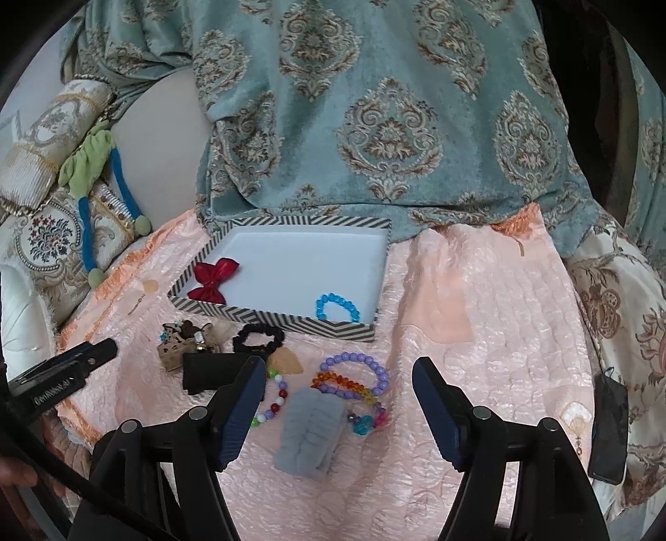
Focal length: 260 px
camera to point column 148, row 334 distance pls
33.0 centimeters
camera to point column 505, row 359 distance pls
24.4 centimeters
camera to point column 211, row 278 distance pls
38.1 centimeters
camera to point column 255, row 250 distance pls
45.8 centimeters
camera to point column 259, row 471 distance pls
19.3 centimeters
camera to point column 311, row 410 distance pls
20.2 centimeters
